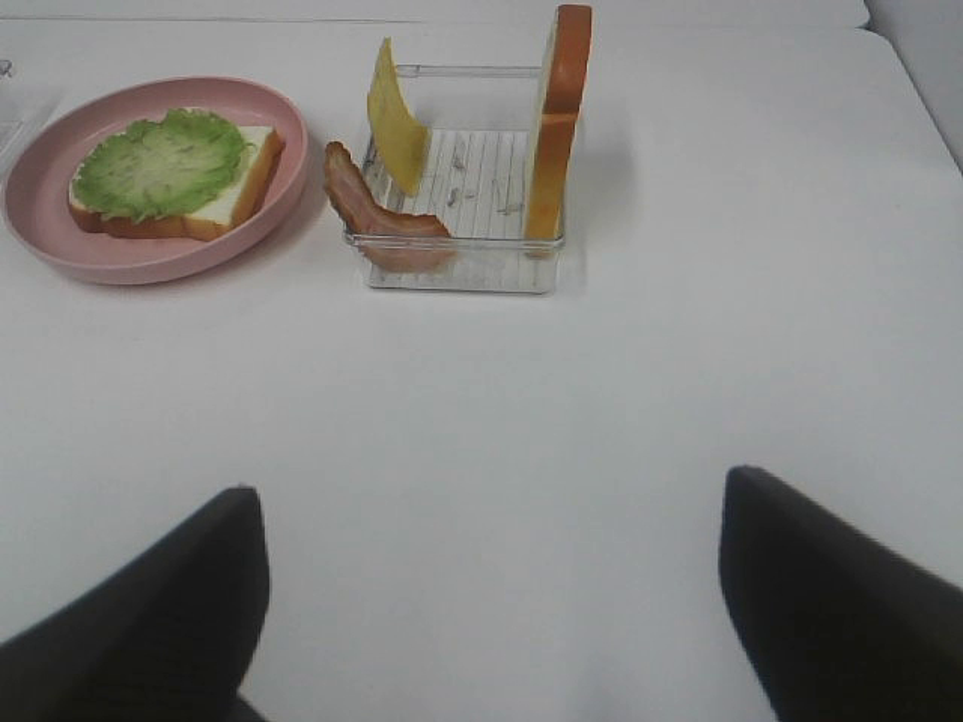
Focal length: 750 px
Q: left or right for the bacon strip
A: left
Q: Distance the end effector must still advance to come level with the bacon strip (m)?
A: about 0.342m
